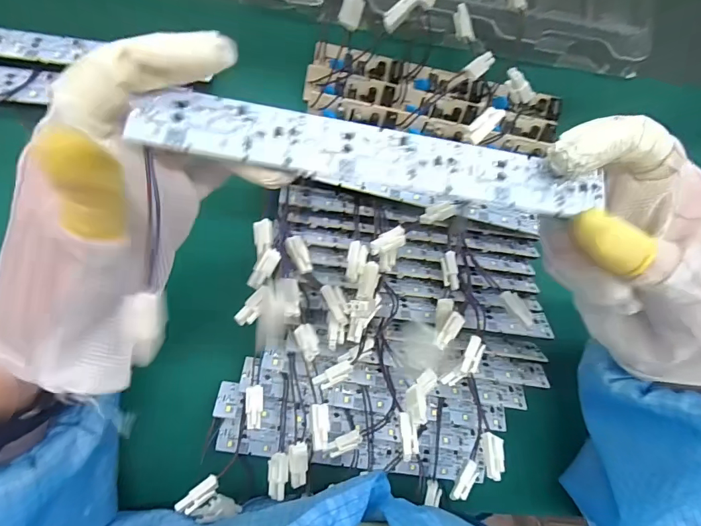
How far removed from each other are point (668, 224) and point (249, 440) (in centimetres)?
26.8

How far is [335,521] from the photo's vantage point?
0.594 feet

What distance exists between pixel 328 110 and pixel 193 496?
0.877 ft

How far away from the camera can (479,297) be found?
0.997 ft

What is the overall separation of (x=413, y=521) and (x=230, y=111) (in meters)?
0.203

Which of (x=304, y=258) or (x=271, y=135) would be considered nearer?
(x=271, y=135)

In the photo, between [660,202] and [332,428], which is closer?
[660,202]

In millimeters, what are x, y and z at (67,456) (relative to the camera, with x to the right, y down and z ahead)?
(-136, 93, 198)

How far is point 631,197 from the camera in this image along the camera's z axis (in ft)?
0.611

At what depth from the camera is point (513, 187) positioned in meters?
0.170

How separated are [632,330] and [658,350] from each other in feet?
0.044

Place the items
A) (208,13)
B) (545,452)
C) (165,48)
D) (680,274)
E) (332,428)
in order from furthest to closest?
(208,13)
(545,452)
(332,428)
(680,274)
(165,48)

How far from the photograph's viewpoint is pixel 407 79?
311 mm

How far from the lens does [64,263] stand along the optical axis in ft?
0.445

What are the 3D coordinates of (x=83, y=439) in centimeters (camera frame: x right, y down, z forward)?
(-13.4, 8.8, 20.6)

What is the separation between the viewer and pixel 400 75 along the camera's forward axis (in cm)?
30.6

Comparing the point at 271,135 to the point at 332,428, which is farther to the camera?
the point at 332,428

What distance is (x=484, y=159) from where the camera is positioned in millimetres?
171

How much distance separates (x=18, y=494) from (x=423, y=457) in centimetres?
23.1

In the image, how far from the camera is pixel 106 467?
0.244m

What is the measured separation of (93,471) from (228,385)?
0.284 ft

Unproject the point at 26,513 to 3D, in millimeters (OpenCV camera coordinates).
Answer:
(-143, 111, 182)

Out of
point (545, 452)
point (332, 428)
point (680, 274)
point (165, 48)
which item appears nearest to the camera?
point (165, 48)
